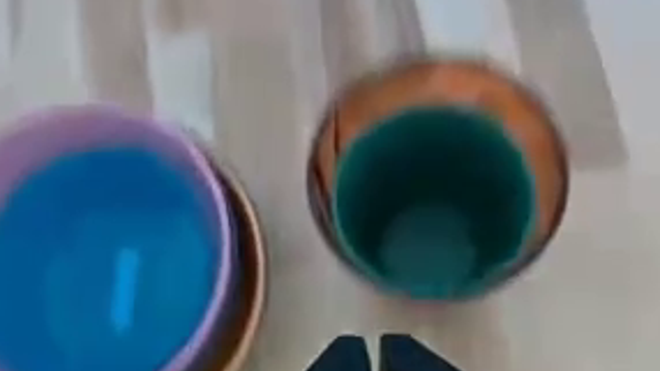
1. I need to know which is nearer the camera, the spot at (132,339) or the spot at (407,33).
the spot at (132,339)
